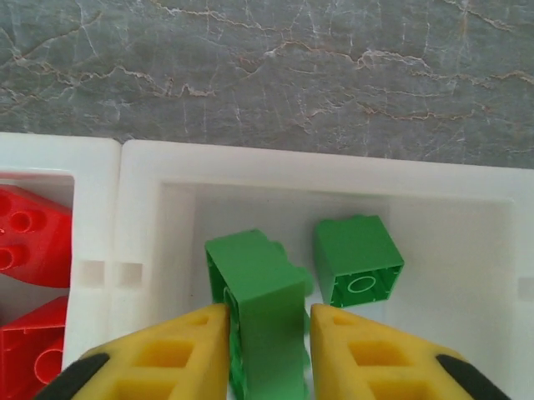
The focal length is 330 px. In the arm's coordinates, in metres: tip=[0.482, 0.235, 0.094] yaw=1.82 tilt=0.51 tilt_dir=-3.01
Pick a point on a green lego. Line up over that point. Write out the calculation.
Green lego: pixel (359, 260)
Where the gripper would land: (271, 319)
Offset right in the image ≈ 0.040 m
Offset up in the image ≈ 0.011 m
Image right, in the arm's axes = (cos(yaw), sin(yaw)) = (cos(1.82), sin(1.82)) = (-0.247, 0.969)
Image up, in the arm's axes = (-sin(yaw), cos(yaw)) = (-0.969, -0.247)
Move = offset right × image right + offset up × image up = 0.040 × (-0.247, 0.969) + 0.011 × (-0.969, -0.247) = (-0.021, 0.036) m
Goal = tip + move = (0.482, 0.235) + (-0.021, 0.036) = (0.461, 0.271) m
Length of the move = √((-0.021)² + 0.036²) = 0.042 m
Lined up already (within 0.02 m)? 0.042 ≥ 0.02, so no
